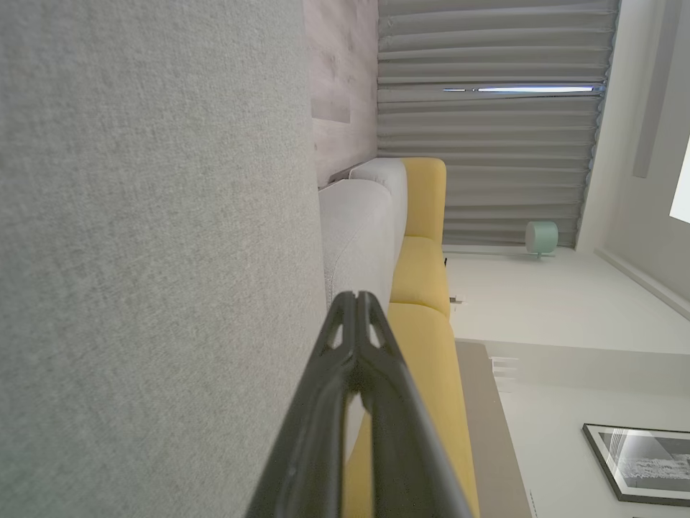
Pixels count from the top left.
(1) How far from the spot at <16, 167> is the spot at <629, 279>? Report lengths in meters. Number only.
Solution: 3.60
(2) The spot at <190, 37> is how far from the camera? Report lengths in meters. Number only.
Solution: 0.16
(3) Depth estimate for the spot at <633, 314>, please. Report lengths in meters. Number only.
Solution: 2.19
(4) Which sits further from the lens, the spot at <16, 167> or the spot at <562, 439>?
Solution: spot at <562, 439>
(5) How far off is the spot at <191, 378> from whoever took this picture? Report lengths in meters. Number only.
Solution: 0.16
